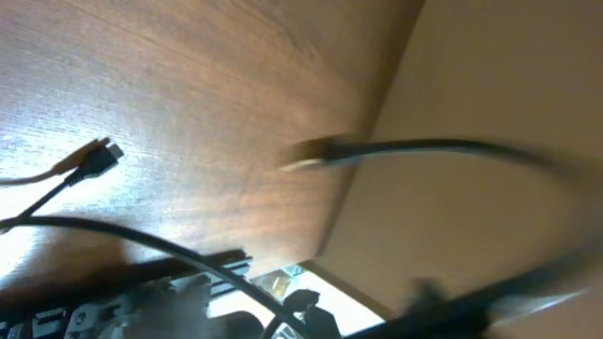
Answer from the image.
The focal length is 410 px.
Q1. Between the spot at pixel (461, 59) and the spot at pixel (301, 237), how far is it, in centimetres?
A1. 51.5

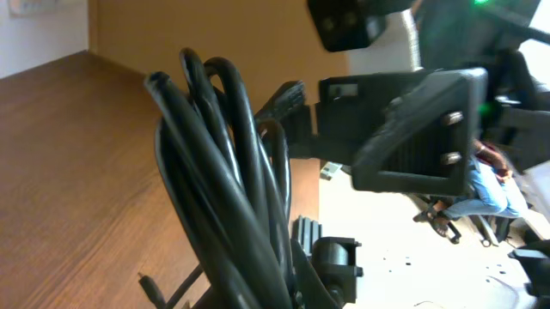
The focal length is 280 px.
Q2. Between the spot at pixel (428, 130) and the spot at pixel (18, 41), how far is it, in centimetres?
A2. 86.8

